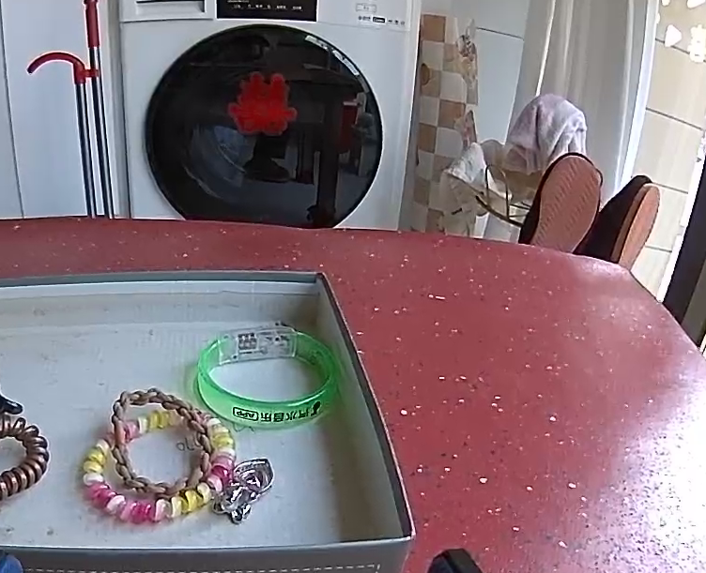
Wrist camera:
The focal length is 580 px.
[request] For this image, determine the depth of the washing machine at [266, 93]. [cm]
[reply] 114.4
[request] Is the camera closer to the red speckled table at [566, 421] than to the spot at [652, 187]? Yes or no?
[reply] yes
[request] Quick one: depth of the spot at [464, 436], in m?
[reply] 0.302
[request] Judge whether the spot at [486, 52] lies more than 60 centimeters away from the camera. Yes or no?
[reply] yes
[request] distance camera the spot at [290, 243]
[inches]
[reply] 19.9
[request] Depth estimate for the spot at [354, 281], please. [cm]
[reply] 45.0
